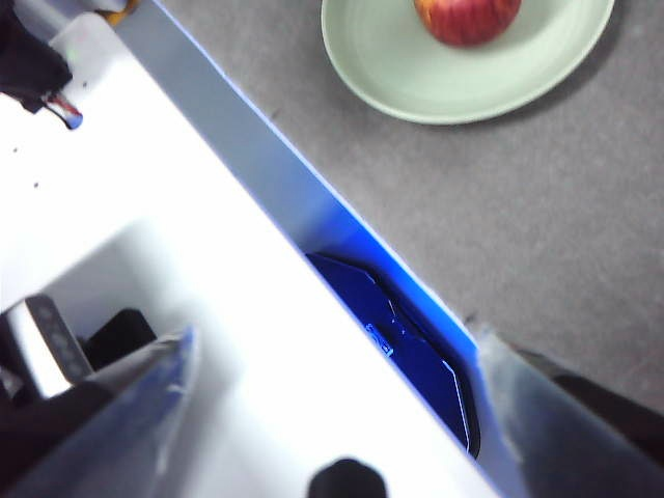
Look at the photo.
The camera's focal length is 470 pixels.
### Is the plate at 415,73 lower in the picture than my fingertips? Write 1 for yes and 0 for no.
0

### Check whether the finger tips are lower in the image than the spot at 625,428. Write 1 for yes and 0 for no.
0

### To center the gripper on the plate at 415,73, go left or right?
right

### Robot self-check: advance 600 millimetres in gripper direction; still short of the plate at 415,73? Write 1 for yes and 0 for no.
0

